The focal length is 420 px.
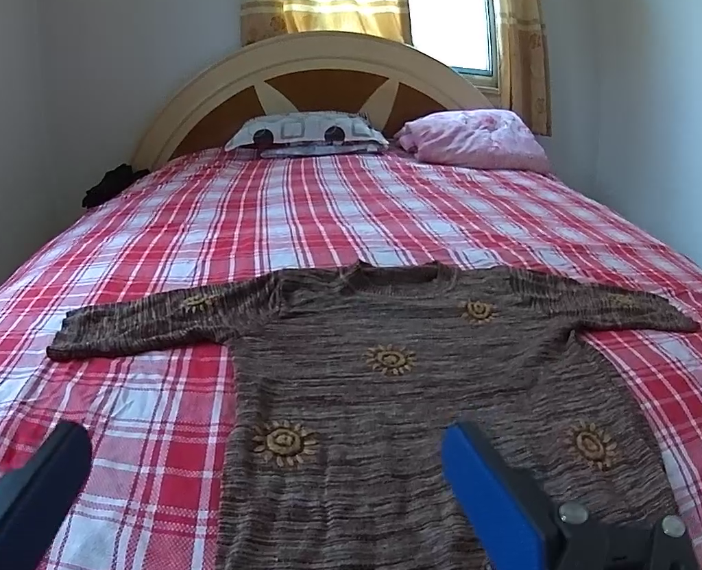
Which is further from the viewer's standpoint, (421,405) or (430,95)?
(430,95)

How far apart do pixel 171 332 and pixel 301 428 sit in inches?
8.82

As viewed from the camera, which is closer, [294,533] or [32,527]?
[32,527]

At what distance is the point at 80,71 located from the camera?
1.56m

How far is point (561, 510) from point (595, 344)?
0.47 meters

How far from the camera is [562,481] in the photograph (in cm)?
29.1

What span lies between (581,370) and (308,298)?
0.35 m

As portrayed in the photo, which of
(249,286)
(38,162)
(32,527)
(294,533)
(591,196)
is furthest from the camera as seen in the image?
(591,196)

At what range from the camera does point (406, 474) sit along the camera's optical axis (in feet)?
1.01

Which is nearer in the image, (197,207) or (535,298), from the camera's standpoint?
(535,298)

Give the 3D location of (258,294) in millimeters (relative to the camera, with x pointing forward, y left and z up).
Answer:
(554, 123, -12)

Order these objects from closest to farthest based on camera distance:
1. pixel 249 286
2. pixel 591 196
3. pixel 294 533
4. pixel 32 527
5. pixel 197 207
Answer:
pixel 32 527, pixel 294 533, pixel 249 286, pixel 197 207, pixel 591 196

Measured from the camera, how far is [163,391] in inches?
14.84

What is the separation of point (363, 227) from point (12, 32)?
1880 mm

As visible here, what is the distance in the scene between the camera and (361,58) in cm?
170.5

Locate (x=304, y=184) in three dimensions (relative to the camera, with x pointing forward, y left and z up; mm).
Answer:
(1139, 124, 279)

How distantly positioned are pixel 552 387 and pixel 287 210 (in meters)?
0.69

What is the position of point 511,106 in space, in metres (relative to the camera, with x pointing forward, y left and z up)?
(1.785, -0.803, 0.841)

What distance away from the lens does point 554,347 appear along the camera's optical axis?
0.45m

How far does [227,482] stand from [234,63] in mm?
1851

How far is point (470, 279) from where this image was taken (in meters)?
0.61

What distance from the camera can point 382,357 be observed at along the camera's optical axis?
451 mm

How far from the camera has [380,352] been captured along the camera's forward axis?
459mm
